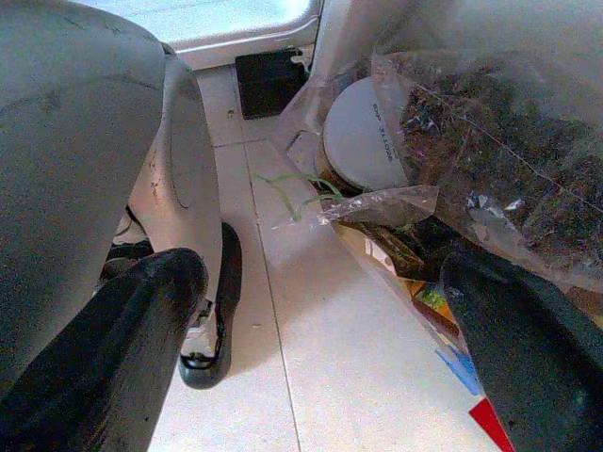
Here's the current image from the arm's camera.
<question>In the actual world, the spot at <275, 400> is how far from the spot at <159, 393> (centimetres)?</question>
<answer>49.2</answer>
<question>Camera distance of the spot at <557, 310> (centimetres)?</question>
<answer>6.8</answer>
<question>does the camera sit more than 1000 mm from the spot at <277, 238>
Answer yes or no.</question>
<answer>no</answer>
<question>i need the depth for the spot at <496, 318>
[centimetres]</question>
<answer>8.0</answer>
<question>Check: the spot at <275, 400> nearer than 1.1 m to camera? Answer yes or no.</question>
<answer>yes</answer>
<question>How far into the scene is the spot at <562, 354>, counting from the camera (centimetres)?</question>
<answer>6.3</answer>
